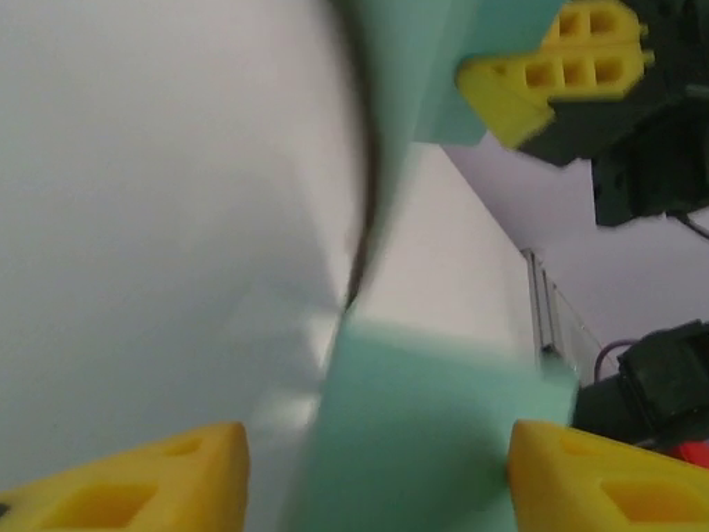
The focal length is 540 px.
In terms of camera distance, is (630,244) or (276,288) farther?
(630,244)

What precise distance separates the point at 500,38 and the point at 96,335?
16.7cm

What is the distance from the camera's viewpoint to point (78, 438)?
16.7cm

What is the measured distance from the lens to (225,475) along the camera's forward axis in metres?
0.083

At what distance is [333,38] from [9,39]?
0.404m

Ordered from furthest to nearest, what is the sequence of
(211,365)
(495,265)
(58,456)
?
1. (495,265)
2. (211,365)
3. (58,456)

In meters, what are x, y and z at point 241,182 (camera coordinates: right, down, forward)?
(-0.063, -0.047, 0.304)

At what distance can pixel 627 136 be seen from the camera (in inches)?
7.65

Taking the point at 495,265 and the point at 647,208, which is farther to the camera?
the point at 495,265

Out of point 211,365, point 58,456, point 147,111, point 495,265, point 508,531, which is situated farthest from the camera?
point 495,265

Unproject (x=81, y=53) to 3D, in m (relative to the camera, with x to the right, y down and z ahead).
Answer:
(-0.129, -0.101, 0.253)

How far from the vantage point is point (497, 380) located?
9.9 cm

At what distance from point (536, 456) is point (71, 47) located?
26.7cm

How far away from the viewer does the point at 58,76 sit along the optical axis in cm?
23.4

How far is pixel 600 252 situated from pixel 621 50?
0.655m

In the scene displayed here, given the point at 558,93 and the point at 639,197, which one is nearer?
the point at 558,93

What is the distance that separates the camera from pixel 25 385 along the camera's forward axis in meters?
0.163

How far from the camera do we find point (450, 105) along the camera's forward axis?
0.205m

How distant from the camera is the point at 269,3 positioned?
47.8 cm

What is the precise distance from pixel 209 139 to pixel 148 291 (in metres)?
0.117

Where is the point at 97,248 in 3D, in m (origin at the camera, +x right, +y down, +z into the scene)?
(-0.098, -0.007, 0.207)

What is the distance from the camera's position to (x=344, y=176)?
416 millimetres

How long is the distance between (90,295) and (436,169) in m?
0.492
